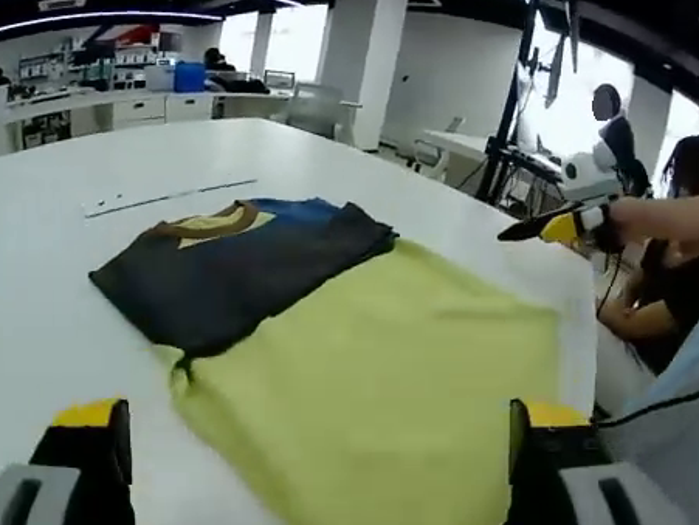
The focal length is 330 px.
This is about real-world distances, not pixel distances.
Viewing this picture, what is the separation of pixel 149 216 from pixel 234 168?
0.245 metres

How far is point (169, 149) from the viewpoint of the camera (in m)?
0.606

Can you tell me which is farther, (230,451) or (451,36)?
(451,36)

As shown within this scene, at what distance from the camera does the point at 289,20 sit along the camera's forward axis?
475.7 centimetres

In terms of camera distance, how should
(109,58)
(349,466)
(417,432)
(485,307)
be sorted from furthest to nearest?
1. (109,58)
2. (485,307)
3. (417,432)
4. (349,466)

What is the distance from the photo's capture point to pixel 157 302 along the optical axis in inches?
8.79

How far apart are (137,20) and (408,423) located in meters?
7.612

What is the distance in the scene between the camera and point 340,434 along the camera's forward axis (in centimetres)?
17.9

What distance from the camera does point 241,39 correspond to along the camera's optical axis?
5276mm

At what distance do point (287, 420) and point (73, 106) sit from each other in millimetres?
2479

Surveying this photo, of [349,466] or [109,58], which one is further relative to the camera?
[109,58]

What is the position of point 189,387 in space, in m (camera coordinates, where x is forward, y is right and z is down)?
(0.175, -0.098, 0.079)

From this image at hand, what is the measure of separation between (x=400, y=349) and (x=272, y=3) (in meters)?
6.856

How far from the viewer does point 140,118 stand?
173.8 cm

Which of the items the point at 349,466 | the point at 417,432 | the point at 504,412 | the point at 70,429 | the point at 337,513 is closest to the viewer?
the point at 70,429

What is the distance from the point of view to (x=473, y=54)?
3.827m

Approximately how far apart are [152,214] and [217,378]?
27.4 centimetres

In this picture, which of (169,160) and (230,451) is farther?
(169,160)

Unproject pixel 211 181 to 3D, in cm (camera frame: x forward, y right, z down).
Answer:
(48.2, -21.9, -13.1)

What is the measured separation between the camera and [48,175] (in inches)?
15.73

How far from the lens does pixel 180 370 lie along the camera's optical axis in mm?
180

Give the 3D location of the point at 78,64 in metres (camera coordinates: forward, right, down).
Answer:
(3.406, -4.624, -3.571)

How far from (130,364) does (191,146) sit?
2.032ft
